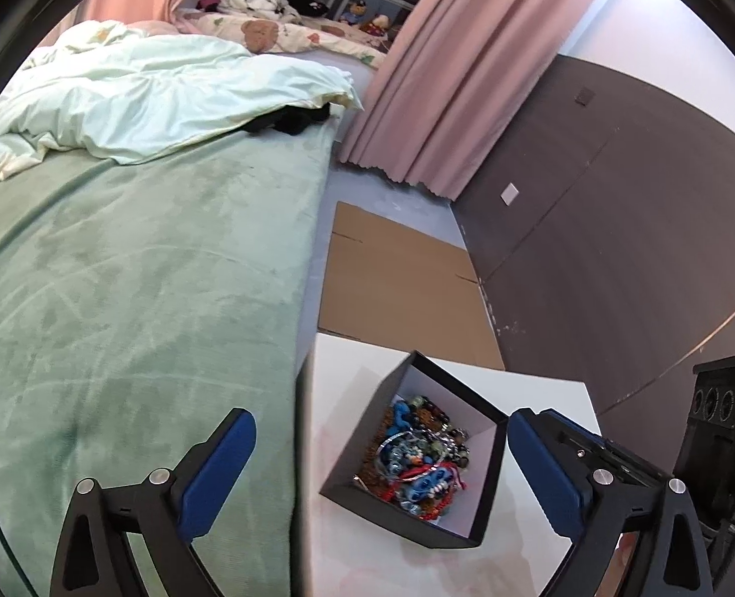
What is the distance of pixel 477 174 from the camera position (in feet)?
5.033

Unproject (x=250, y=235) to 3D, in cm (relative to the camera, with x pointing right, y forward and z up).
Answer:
(-13.0, 32.2, 7.2)

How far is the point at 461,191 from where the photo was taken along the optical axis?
1650 mm

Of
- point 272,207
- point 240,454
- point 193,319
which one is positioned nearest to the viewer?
point 240,454

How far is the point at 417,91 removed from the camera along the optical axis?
119.2 cm

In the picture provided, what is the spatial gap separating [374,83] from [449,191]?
28.90 inches

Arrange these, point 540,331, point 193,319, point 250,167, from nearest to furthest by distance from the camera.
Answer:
point 193,319, point 250,167, point 540,331

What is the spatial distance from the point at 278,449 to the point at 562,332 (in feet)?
3.054

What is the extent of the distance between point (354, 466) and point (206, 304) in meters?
0.183

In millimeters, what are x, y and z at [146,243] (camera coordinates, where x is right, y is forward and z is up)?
(-224, 252, 60)

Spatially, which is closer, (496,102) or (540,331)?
(540,331)

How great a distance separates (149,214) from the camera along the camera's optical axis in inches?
10.83

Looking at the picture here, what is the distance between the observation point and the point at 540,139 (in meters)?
1.093

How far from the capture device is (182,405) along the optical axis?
0.596ft

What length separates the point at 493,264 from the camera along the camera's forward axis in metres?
1.252

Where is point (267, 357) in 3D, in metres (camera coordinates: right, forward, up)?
(-0.082, 0.242, -0.048)

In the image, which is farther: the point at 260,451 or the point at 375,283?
the point at 375,283

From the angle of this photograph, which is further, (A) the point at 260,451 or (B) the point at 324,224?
(B) the point at 324,224

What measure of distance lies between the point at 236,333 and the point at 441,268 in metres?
1.116

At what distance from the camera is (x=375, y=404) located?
224 millimetres

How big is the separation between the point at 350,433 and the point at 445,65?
58.77 inches

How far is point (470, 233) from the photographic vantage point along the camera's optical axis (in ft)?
4.852

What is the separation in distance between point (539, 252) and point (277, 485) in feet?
3.698
